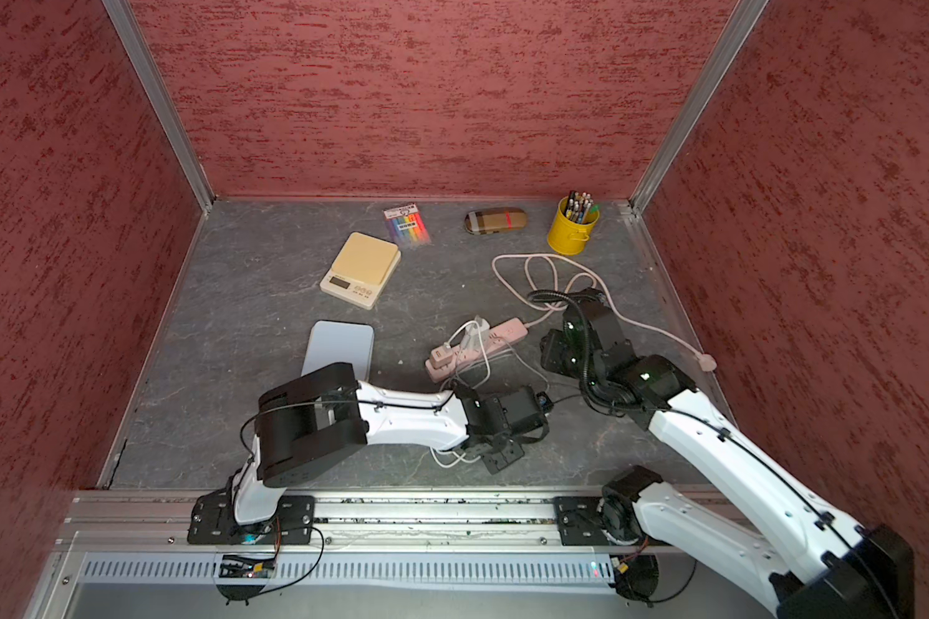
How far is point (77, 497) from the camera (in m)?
0.782
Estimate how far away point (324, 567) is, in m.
0.717
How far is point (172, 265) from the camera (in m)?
1.107
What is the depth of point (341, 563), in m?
0.718
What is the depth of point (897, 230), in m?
0.618
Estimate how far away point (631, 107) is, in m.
1.046
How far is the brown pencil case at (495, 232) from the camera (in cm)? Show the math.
Endpoints: (472, 234), (518, 231)
Real span: about 11.9 cm
Span in pixels = sqrt((518 - 472)^2 + (234 - 231)^2) = 46 px
Focal length: about 450 px
Depth = focal length * real span / span in pixels = 450 * 11.9 / 46 = 116.4 cm
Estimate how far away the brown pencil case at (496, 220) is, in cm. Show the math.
Endpoints: (464, 220), (529, 220)
Real span: about 16.9 cm
Span in pixels = 529 - 464 = 65 px
Depth = focal length * real span / span in pixels = 450 * 16.9 / 65 = 117.0 cm
